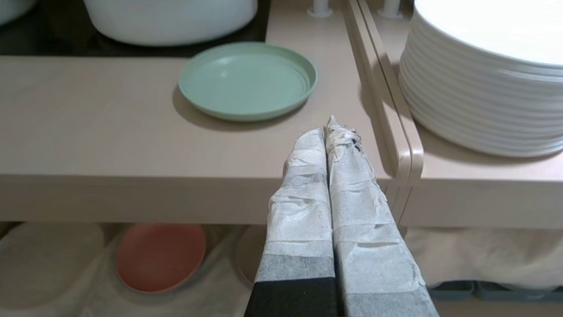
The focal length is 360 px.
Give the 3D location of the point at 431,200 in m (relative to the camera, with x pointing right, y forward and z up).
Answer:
(0.178, 0.419, -0.050)

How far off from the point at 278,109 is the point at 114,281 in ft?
1.836

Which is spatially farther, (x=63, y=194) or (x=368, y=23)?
(x=368, y=23)

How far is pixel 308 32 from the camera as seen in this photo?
0.656 meters

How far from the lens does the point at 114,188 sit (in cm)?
41.9

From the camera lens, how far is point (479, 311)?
0.752 meters

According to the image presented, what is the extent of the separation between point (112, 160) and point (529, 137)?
0.471 metres

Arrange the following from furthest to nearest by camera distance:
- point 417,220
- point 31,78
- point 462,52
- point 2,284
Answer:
point 2,284
point 31,78
point 417,220
point 462,52

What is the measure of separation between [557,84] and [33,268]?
0.966 metres

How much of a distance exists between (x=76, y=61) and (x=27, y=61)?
0.079 metres

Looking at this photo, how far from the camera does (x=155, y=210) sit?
1.462 feet

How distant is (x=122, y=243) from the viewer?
2.639ft

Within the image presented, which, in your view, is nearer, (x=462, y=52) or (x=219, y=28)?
(x=462, y=52)

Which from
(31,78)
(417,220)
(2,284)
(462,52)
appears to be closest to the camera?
(462,52)

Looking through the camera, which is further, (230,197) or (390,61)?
(390,61)

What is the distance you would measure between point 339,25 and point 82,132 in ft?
1.558

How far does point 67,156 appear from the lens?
428mm

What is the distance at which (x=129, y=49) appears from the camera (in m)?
0.618

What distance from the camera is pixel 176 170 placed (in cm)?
41.0

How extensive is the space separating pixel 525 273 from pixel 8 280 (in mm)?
1036

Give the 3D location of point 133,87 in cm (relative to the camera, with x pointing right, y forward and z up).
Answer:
(-21.4, 53.1, 10.3)

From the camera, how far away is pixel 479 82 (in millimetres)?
361

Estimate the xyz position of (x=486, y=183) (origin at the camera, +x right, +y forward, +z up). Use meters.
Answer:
(0.231, 0.396, -0.028)
